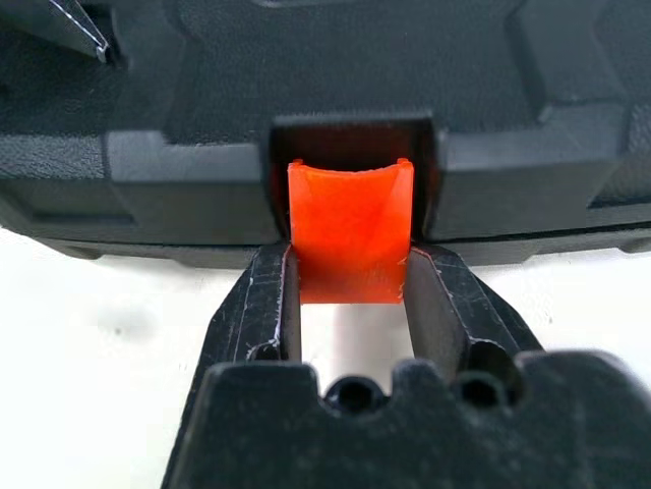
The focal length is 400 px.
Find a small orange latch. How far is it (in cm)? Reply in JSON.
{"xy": [349, 216], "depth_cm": 9.7}
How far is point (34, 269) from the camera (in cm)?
15.0
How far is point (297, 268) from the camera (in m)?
0.103
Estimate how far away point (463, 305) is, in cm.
7.5
